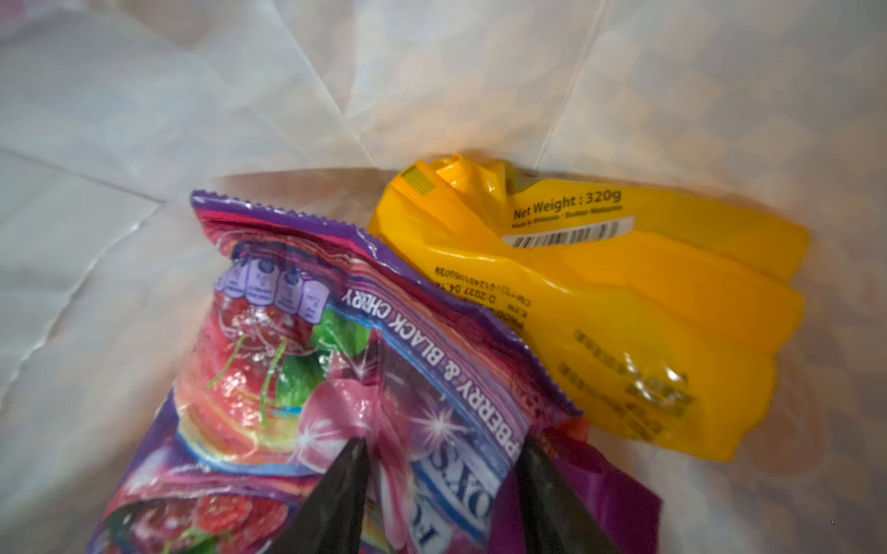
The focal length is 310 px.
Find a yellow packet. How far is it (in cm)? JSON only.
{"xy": [635, 281], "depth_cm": 9.2}
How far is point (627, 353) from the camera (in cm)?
8.6
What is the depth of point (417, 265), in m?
0.104
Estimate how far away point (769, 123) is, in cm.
8.2
